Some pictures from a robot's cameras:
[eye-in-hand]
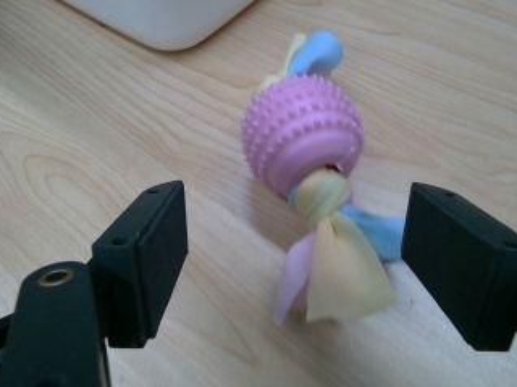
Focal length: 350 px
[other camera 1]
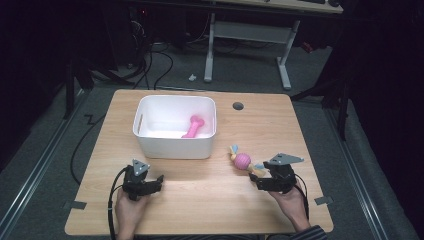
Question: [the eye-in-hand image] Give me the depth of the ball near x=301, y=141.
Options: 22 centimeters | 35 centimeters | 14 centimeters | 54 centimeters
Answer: 14 centimeters

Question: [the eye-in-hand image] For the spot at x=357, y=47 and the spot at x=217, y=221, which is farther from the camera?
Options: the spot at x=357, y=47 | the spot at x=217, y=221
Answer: the spot at x=357, y=47

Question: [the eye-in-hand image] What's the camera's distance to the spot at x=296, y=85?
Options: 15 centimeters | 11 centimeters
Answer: 15 centimeters

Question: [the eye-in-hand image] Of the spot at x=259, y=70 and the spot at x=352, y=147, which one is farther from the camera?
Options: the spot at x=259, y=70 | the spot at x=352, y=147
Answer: the spot at x=259, y=70

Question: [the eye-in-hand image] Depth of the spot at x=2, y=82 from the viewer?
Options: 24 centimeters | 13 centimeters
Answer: 24 centimeters

